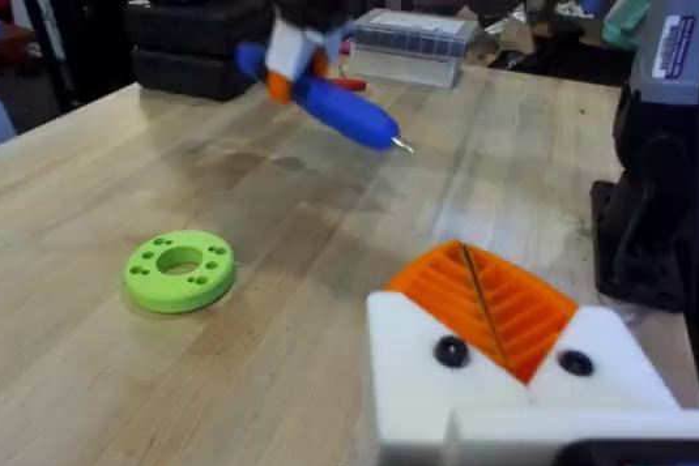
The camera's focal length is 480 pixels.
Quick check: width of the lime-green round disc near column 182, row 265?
84 mm.
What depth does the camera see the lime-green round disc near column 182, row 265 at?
422 mm.
